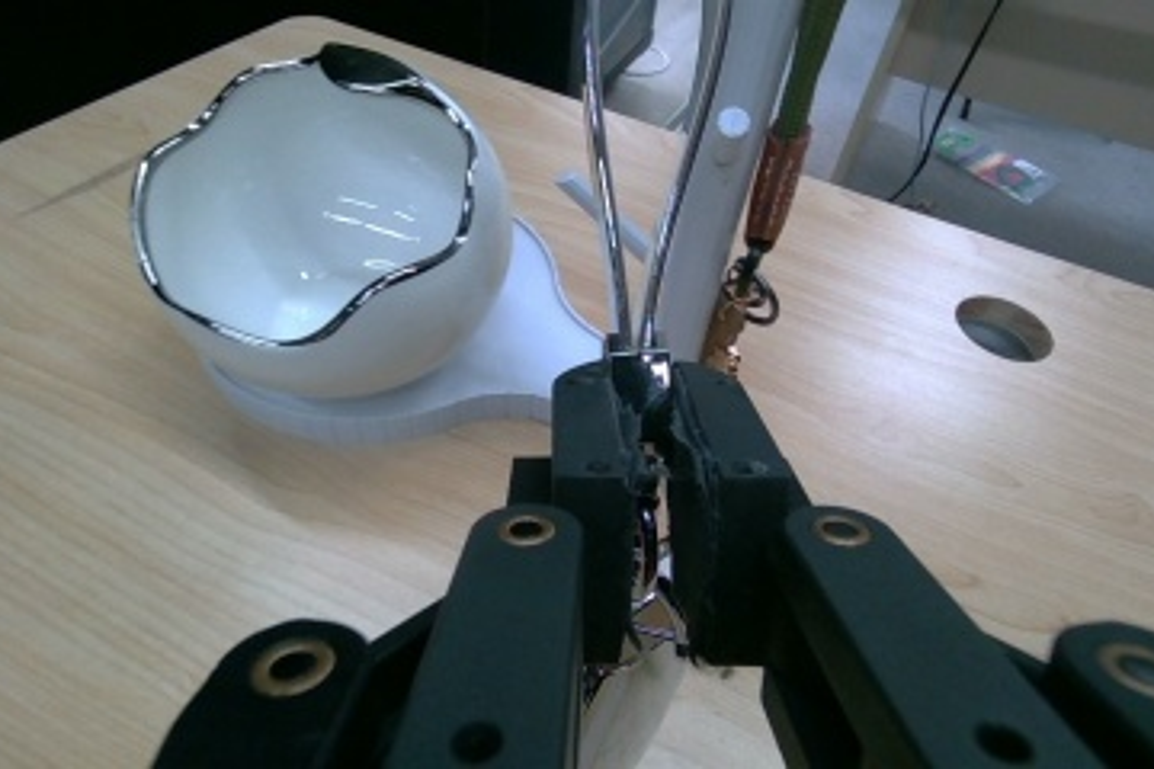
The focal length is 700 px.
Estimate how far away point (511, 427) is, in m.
0.294
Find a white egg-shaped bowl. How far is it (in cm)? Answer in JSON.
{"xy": [318, 213], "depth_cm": 30.0}
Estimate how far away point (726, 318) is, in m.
0.251
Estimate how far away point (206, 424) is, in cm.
28.3
